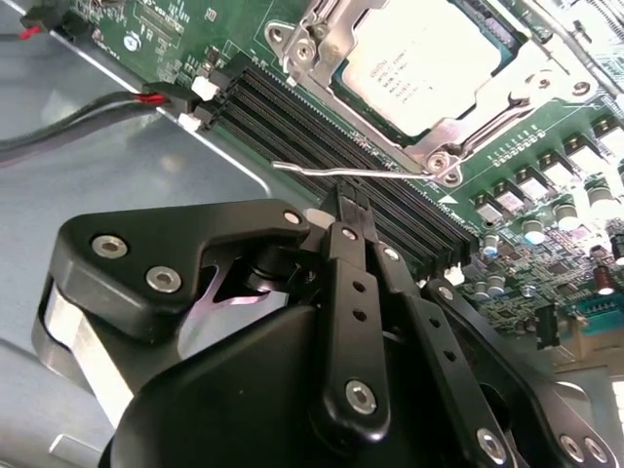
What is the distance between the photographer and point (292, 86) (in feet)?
0.513

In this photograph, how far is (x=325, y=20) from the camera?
133 millimetres

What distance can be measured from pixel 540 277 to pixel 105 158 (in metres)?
0.212

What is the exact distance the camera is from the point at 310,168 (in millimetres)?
188

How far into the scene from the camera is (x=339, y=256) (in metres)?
0.109

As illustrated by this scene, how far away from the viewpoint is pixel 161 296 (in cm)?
6.9

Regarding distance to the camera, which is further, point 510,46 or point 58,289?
point 510,46

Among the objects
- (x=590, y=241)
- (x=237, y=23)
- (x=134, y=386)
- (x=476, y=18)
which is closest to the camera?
(x=134, y=386)

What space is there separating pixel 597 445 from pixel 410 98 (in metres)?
0.114

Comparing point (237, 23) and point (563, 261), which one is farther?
point (563, 261)

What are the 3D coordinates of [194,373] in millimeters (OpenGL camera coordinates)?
(-19, -23, -62)

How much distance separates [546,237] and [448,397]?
13.6 cm

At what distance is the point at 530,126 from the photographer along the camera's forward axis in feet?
0.466

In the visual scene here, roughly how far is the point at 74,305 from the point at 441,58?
0.126 metres

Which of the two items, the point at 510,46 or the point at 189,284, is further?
the point at 510,46

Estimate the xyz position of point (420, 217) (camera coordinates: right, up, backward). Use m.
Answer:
(0.054, 0.007, -0.189)

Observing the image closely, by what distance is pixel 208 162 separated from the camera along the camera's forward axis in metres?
0.186

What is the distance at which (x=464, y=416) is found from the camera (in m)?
0.068

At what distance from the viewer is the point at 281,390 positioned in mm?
67

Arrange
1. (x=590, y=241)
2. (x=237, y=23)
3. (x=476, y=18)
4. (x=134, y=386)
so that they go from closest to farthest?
(x=134, y=386)
(x=476, y=18)
(x=237, y=23)
(x=590, y=241)

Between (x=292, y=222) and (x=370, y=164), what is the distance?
0.076 meters

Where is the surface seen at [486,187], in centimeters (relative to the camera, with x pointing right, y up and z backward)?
(7.6, 1.9, -16.7)

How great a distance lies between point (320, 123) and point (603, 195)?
0.379 feet
